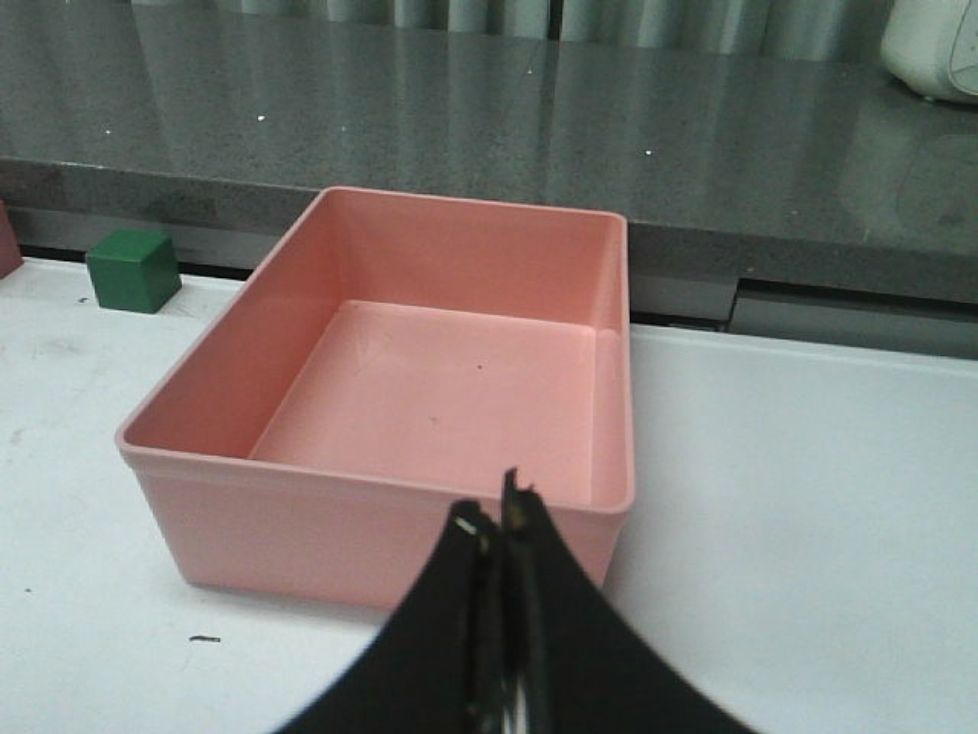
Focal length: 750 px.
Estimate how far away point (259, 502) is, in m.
0.349
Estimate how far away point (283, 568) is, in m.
0.379
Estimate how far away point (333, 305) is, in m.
0.617
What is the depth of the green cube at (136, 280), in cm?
63.7
